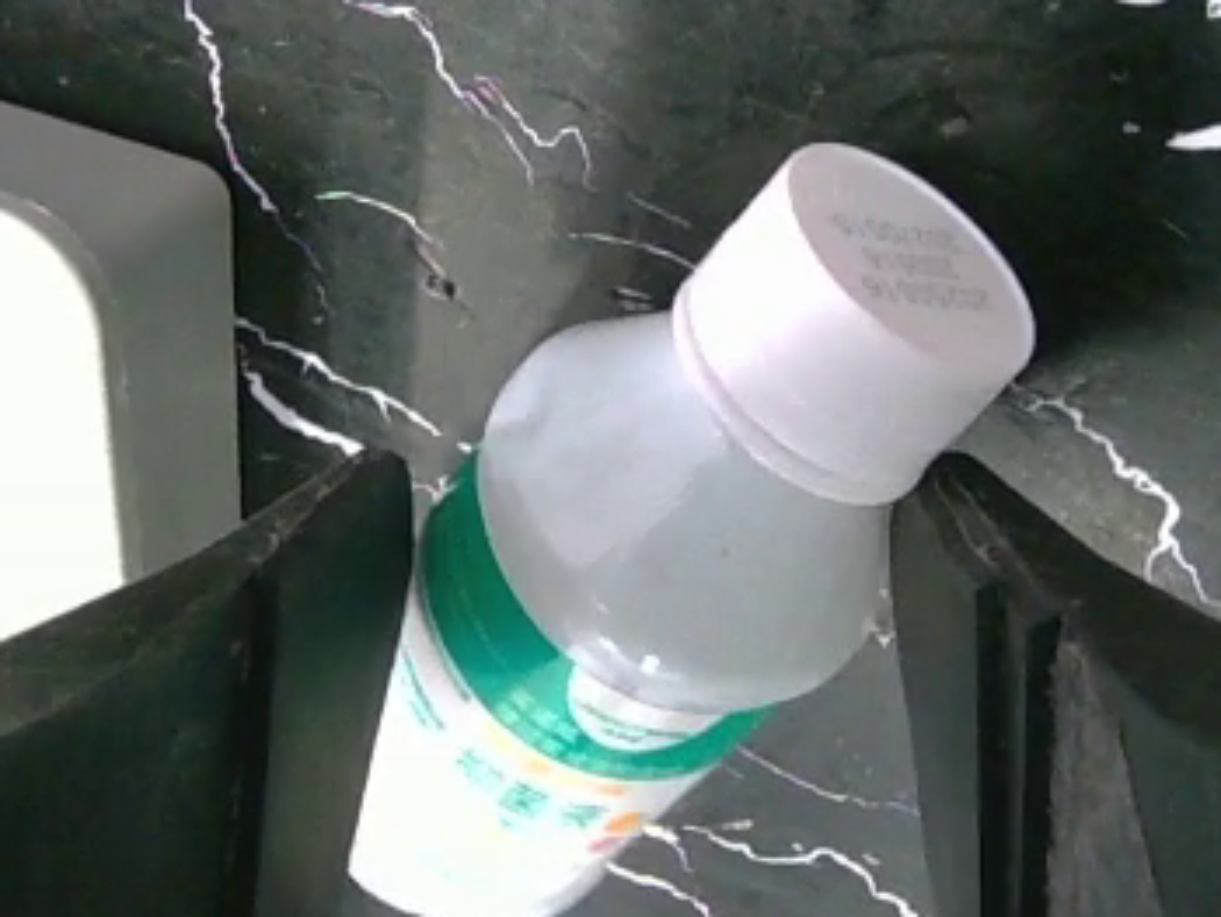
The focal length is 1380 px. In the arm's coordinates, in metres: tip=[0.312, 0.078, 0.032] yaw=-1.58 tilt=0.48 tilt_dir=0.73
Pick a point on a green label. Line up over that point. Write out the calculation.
Green label: at (518, 674)
Where the gripper would land: (650, 477)
Offset right in the image ≈ -0.004 m
Offset up in the image ≈ -0.005 m
Image right, in the arm's axes = (cos(yaw), sin(yaw)) = (cos(-1.58), sin(-1.58)) = (-0.009, -1.000)
Image up, in the arm's axes = (-sin(yaw), cos(yaw)) = (1.000, -0.009)
Move = offset right · image right + offset up · image up = -0.004 · (-0.009, -1.000) + (-0.005) · (1.000, -0.009) = (-0.005, 0.004) m
Target = tip + move = (0.312, 0.078) + (-0.005, 0.004) = (0.307, 0.082) m
Distance to move = √((-0.005)² + 0.004²) = 0.006 m
Lined up to begin with (within 0.02 m)? 0.006 < 0.02, so yes
